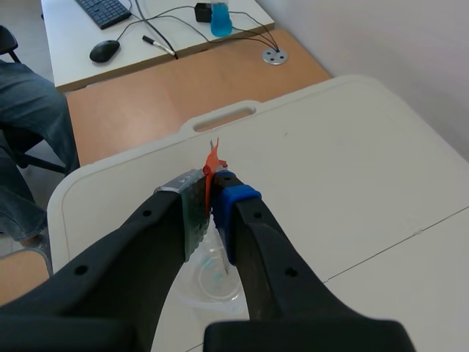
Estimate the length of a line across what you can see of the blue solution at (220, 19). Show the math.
Real span ≈ 5.6 cm
Endpoints: (212, 19), (230, 19)
Apparent span = 230 − 212 = 18 px
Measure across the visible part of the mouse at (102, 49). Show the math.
Real span ≈ 5.9 cm
Endpoints: (96, 44), (111, 57)
Apparent span = √((111 − 96)² + (57 − 44)²) = 20 px
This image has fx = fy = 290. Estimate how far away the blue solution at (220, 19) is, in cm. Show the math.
Distance = focal length × real span ÷ apparent span = 290 × 5.6 ÷ 18 = 90.2 cm
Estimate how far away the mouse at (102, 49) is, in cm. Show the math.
Distance = focal length × real span ÷ apparent span = 290 × 5.9 ÷ 20 = 85.5 cm
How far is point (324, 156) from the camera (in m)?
0.40
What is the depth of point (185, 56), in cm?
86.1
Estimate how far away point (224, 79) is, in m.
0.80
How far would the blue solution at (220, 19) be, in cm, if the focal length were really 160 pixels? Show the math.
Distance = focal length × real span ÷ apparent span = 160 × 5.6 ÷ 18 = 49.8 cm
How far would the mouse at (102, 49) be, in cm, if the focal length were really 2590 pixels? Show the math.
Distance = focal length × real span ÷ apparent span = 2590 × 5.9 ÷ 20 = 764.1 cm
